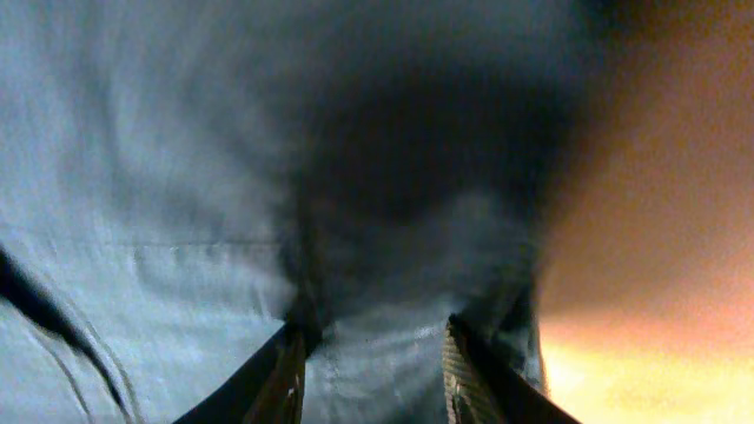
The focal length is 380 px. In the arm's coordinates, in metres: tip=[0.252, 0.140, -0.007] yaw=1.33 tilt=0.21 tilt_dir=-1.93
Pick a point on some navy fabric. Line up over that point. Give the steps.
Navy fabric: at (178, 177)
Going straight down, the gripper lands at: (385, 309)
Gap right in the image ~ -0.054 m
Gap up in the image ~ 0.038 m
Image right, in the arm's axes = (cos(yaw), sin(yaw)) = (cos(1.33), sin(1.33)) = (0.238, 0.971)
Image up, in the arm's axes = (-sin(yaw), cos(yaw)) = (-0.971, 0.238)
Move = gap right * image right + gap up * image up = -0.054 * (0.238, 0.971) + 0.038 * (-0.971, 0.238) = (-0.050, -0.043) m
New position = tip + move = (0.252, 0.140) + (-0.050, -0.043) = (0.202, 0.097) m
Length of the move = sqrt((-0.050)**2 + (-0.043)**2) = 0.066 m
Already lined up (within 0.02 m)? 0.066 >= 0.02, so no
